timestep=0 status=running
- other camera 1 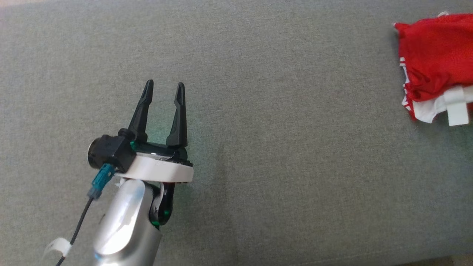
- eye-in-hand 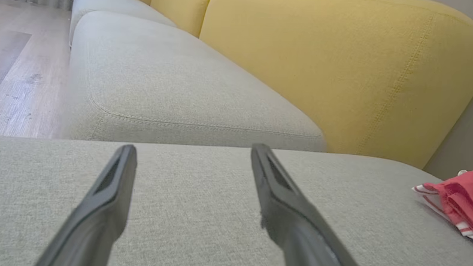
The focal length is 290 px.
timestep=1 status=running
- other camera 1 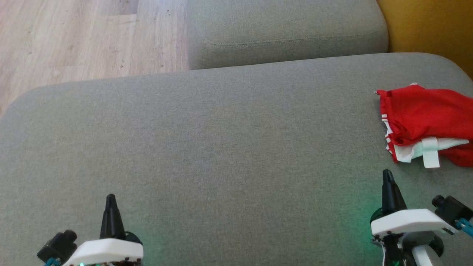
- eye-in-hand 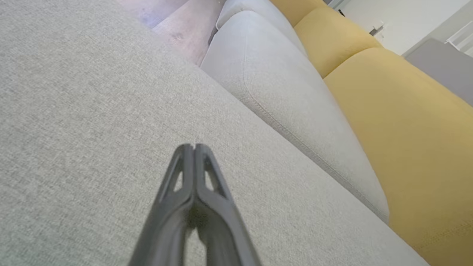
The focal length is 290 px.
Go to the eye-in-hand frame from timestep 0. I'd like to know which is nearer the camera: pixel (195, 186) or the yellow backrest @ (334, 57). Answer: Pixel (195, 186).
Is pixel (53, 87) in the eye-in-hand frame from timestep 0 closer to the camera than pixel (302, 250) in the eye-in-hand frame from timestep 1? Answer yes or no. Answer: No.
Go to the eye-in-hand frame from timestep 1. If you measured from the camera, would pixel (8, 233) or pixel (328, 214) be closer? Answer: Pixel (8, 233).
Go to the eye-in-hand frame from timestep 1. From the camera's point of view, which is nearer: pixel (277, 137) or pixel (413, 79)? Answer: Pixel (277, 137).
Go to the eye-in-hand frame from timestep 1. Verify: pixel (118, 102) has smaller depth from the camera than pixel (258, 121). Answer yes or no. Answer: Yes.
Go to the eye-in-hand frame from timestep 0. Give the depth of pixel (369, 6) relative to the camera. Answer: Around 74.5 cm.
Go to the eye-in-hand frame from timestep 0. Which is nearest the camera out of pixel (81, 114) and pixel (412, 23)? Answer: Pixel (81, 114).
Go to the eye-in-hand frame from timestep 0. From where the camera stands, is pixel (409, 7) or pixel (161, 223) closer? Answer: Pixel (161, 223).
